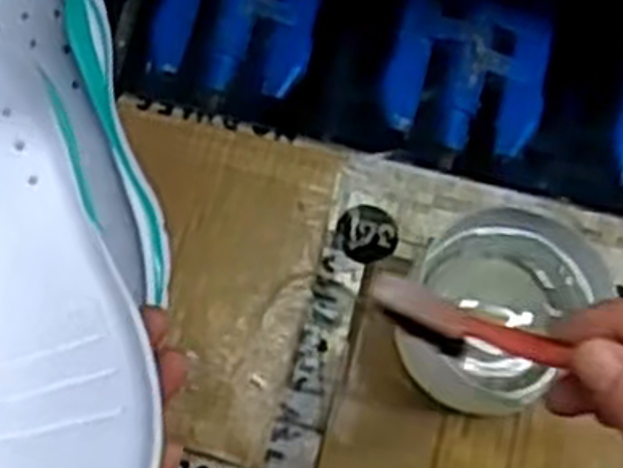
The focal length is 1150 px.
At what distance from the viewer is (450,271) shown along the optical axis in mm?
613

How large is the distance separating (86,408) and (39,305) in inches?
1.95

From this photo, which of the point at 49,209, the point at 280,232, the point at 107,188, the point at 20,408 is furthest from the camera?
the point at 280,232

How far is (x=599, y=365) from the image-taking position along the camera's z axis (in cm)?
37.4

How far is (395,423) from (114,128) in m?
0.21

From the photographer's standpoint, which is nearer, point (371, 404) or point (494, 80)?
point (371, 404)

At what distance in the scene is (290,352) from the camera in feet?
2.00

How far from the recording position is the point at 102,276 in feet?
1.61

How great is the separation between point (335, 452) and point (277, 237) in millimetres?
117

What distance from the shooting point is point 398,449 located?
0.60m

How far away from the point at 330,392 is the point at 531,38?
0.815ft

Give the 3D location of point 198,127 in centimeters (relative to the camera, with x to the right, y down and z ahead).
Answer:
(-6.3, -5.9, 63.5)

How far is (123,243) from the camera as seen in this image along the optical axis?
1.851ft

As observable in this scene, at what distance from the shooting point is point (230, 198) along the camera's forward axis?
62.9cm

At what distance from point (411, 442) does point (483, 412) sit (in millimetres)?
41

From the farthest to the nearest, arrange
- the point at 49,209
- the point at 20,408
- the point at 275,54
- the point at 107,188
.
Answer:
the point at 275,54 → the point at 107,188 → the point at 49,209 → the point at 20,408

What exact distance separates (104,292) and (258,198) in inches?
6.31

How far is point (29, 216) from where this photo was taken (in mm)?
492

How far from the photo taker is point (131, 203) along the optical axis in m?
0.57

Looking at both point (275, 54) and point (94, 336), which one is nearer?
point (94, 336)

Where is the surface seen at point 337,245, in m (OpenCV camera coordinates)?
(0.014, 0.006, 0.629)

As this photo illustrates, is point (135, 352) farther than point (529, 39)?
No

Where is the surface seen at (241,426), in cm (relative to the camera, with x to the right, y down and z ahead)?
(-3.6, 9.9, 59.8)
